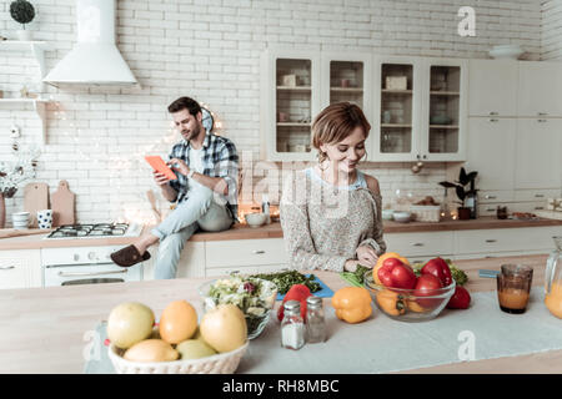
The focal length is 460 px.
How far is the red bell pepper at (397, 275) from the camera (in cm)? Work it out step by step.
Edge pixels: (377, 275), (416, 275)
True span ≈ 11.6 cm
Span in pixels = 416 - 377 = 39 px
Depth = focal length · true span / span in pixels = 460 · 11.6 / 39 = 136.8 cm
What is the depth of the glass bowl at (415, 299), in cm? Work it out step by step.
Edge pixels: (365, 285), (455, 292)
True span ≈ 26.3 cm
Span in pixels = √((455 - 365)² + (292 - 285)²) = 90 px
Depth = focal length · true span / span in pixels = 460 · 26.3 / 90 = 134.4 cm
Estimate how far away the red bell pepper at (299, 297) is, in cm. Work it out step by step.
Edge pixels: (303, 284), (303, 321)
True span ≈ 11.2 cm
Span in pixels = 321 - 284 = 37 px
Depth = focal length · true span / span in pixels = 460 · 11.2 / 37 = 139.2 cm
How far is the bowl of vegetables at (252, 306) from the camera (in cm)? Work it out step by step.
Edge pixels: (202, 285), (266, 326)
True span ≈ 21.0 cm
Span in pixels = √((266 - 202)² + (326 - 285)²) = 76 px
Depth = focal length · true span / span in pixels = 460 · 21.0 / 76 = 127.1 cm
